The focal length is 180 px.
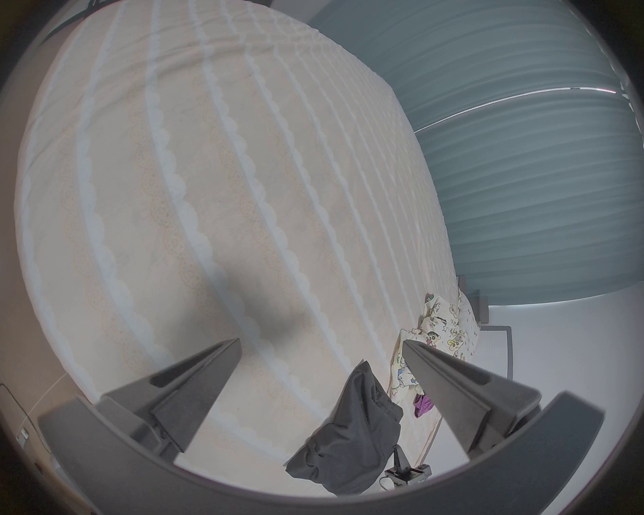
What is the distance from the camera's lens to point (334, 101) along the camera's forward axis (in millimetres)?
298

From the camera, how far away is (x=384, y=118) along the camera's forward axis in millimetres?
503

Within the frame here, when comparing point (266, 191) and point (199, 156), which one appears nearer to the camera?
point (199, 156)

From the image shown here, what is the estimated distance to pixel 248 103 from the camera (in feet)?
0.554

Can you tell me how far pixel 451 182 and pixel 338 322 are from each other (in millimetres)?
1481

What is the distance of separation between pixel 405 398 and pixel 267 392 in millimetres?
453

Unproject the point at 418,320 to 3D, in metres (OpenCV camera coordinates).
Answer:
(0.280, 0.181, 0.454)

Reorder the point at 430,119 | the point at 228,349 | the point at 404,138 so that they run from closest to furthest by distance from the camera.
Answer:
the point at 228,349 → the point at 404,138 → the point at 430,119

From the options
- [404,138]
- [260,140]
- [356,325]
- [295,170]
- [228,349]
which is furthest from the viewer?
[404,138]

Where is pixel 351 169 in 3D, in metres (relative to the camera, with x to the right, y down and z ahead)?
(0.054, -0.160, 0.298)

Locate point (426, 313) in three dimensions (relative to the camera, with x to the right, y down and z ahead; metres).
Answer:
(0.320, 0.171, 0.479)

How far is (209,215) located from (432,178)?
5.104ft

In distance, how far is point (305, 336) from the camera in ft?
0.635

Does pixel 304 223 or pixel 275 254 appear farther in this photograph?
pixel 304 223

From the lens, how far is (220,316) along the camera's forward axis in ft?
0.444

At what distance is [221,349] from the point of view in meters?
0.073

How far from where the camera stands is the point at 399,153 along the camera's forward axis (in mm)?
522

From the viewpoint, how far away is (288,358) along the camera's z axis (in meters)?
0.174

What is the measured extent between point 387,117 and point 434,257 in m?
0.580

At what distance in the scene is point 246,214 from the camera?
16.3 centimetres

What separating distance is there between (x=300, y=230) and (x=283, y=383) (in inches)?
6.97

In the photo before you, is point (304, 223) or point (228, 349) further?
point (304, 223)

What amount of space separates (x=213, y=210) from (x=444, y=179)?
1.557 meters
